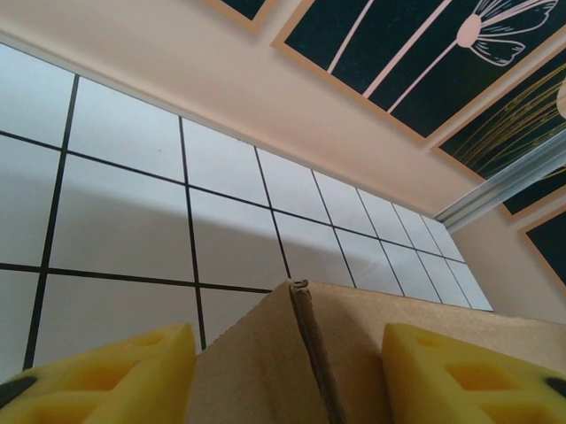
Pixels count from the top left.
distance camera the point at <144, 327>
Answer in centimetres. No need to be exact. Return JSON.
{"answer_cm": 22}
Okay, the point at <510, 133> versus the point at <174, 80>: which one's closer to the camera? Return JSON.
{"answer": "point at <174, 80>"}
Say whether the point at <319, 179> sits closer to the lens than the point at <372, 281> does. Return JSON.
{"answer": false}
What's the depth to the point at <104, 324> in centimetres? No need to be exact. Return JSON.
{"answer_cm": 21}
